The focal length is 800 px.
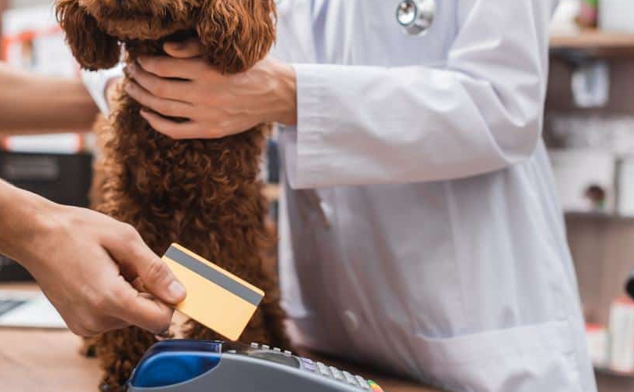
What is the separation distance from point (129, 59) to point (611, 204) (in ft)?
7.59

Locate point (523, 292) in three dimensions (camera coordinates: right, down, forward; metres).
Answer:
(0.27, 0.12, 1.06)

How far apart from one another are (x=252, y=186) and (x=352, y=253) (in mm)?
200

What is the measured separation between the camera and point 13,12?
11.0ft

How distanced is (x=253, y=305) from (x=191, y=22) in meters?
0.33

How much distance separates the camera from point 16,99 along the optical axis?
1251mm

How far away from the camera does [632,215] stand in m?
2.83

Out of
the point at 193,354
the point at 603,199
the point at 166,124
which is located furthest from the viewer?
the point at 603,199

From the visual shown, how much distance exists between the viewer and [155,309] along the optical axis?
0.67m

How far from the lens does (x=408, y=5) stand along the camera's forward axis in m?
0.97

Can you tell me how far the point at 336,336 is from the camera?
116 cm

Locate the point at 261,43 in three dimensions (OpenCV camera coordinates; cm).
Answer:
(-6, -17, 86)

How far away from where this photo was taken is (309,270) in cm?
117

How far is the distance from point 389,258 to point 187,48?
396mm

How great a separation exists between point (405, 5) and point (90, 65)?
386 mm

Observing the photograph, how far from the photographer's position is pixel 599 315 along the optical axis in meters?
3.03

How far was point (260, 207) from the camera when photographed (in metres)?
0.98

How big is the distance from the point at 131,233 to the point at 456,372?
512 mm

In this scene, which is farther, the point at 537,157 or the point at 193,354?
the point at 537,157

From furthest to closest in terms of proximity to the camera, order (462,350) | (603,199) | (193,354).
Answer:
1. (603,199)
2. (462,350)
3. (193,354)

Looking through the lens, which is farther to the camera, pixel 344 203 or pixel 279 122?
pixel 344 203

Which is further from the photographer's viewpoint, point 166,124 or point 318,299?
point 318,299

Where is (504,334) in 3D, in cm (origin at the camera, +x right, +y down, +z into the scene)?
(23, 17, 103)
